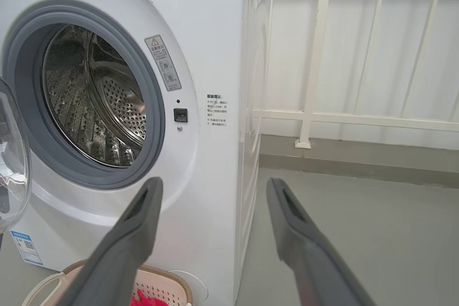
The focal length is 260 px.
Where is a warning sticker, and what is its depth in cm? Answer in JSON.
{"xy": [155, 43], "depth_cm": 38.4}
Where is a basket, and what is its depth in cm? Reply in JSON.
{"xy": [160, 283], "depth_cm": 55.2}
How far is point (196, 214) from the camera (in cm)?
47.8
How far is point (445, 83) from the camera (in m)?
1.137
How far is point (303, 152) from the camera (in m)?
1.269
